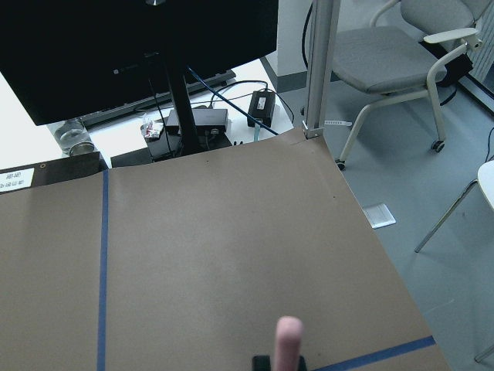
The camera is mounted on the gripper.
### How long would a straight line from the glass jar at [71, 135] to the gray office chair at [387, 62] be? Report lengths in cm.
Somewhere around 129.7 cm.

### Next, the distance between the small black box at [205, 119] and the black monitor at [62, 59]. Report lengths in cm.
It comes to 31.8 cm.

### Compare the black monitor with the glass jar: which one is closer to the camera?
The nearer one is the black monitor.

